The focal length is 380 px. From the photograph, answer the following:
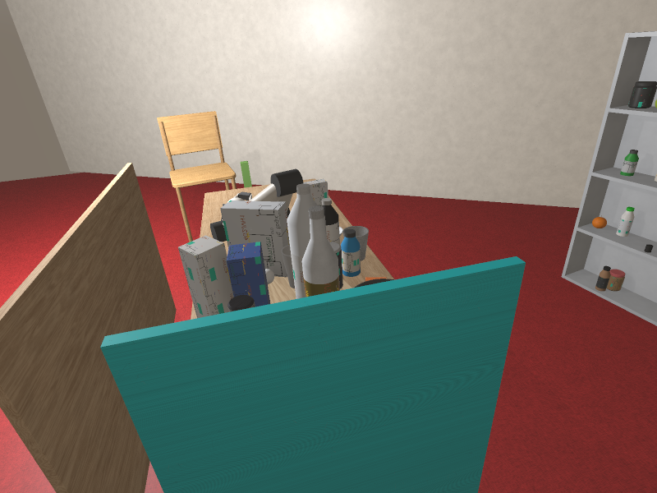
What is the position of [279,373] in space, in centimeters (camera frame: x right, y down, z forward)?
(-6.7, 17.5, 52.2)

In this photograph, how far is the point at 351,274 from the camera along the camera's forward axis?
3.518 feet

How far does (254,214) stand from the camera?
101.6cm

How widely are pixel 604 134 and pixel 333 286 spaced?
1.715m

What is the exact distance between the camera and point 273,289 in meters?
1.038

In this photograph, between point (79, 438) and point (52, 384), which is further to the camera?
point (79, 438)

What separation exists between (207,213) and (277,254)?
656 millimetres

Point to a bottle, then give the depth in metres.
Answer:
[351,254], 1.042 metres

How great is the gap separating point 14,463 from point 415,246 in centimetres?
222.3

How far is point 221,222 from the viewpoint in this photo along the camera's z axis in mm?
1207

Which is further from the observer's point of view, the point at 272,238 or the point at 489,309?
the point at 272,238

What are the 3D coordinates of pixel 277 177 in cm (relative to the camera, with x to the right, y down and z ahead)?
(-14.5, -19.6, 107.3)

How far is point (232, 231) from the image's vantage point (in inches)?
41.63

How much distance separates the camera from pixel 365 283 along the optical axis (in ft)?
3.140

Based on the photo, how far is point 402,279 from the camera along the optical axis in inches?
20.70

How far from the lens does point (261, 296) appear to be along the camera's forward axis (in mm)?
849

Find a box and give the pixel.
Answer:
(248, 272)

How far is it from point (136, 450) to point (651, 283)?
7.652 feet

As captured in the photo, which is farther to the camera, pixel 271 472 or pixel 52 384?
pixel 52 384
